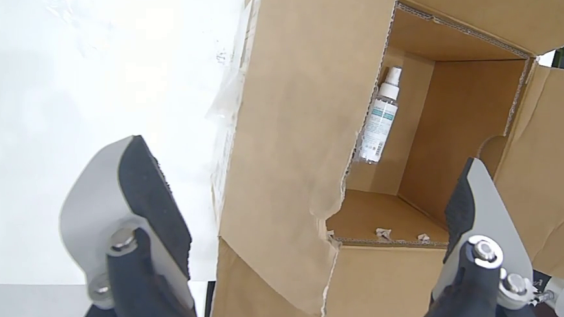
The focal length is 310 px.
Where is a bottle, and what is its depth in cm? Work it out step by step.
Position in the image: (383, 106)
Opposite edges: (367, 163), (396, 66)
Apparent span = sqrt((396 - 367)^2 + (163 - 66)^2) = 101 px
Actual span ≈ 14.2 cm
Distance = focal length * actual span / apparent span = 310 * 14.2 / 101 = 43.6 cm
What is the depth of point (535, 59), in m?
0.342
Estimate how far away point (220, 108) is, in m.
0.379
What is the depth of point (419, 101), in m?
0.492
